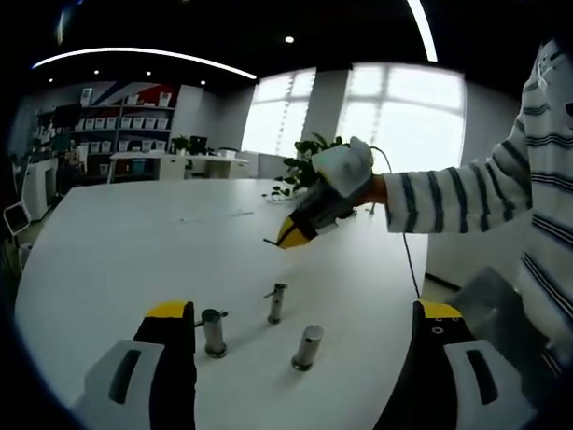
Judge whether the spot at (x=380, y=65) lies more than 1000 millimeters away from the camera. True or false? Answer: true
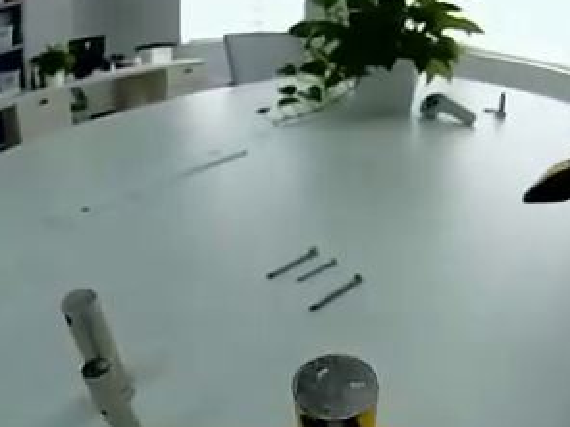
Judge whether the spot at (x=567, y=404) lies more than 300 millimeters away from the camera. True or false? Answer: false
